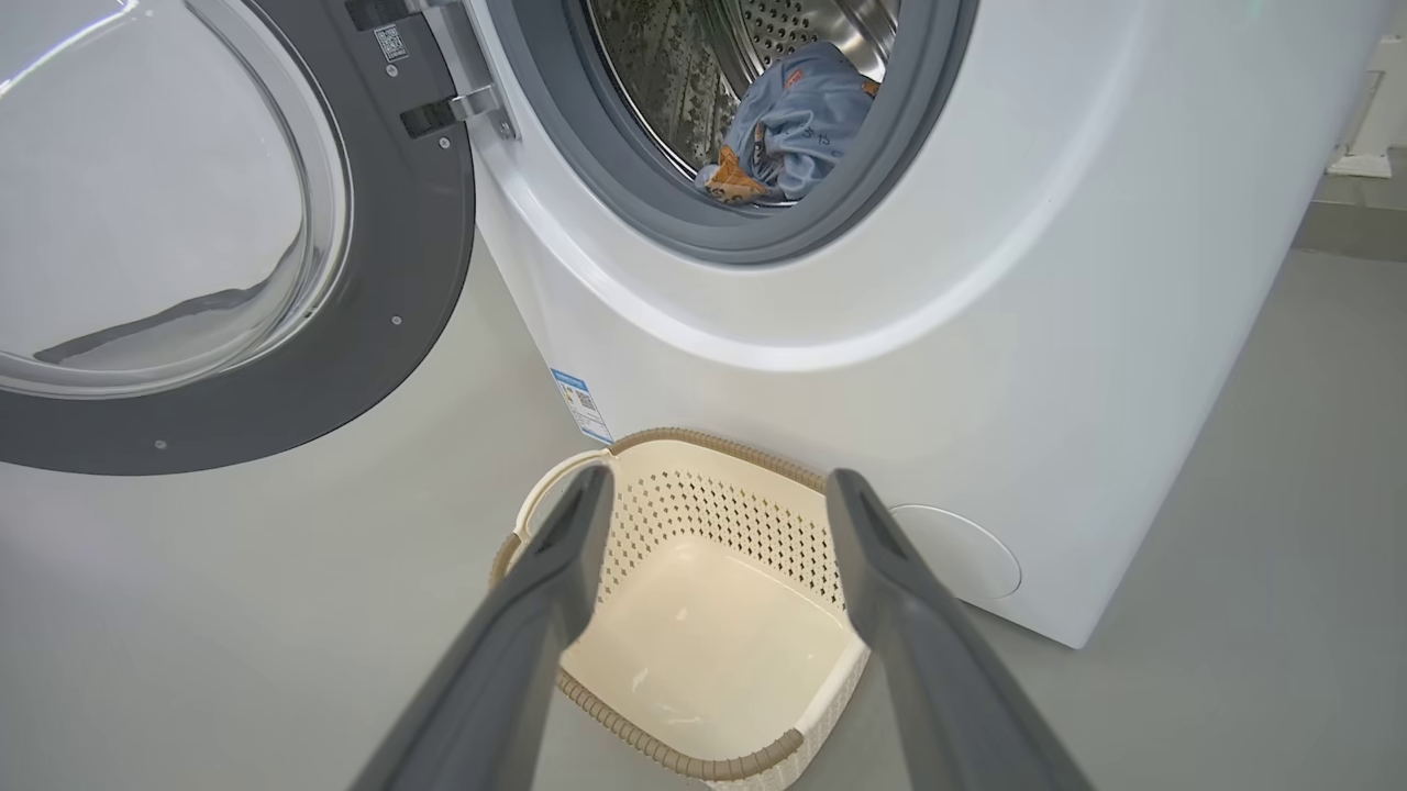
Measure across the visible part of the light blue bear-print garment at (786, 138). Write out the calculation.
Real size ≈ 12.9 cm
Edges: (755, 193), (838, 51)
Size in the image = √((838 − 755)² + (193 − 51)²) = 164 px
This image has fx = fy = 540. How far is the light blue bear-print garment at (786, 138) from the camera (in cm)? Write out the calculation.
Distance from the camera = focal length × real size ÷ size in the image = 540 × 12.9 ÷ 164 = 42.5 cm
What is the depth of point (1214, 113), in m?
0.169
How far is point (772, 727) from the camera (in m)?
0.397
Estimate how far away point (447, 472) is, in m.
0.715
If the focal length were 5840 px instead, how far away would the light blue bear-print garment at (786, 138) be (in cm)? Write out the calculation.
Distance from the camera = focal length × real size ÷ size in the image = 5840 × 12.9 ÷ 164 = 459.4 cm
